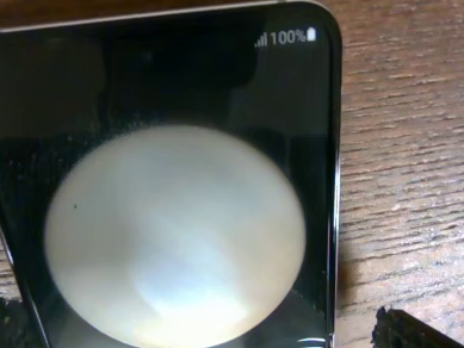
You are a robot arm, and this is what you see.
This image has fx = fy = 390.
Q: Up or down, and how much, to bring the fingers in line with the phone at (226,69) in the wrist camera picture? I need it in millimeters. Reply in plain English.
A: I'd say 61 millimeters up.
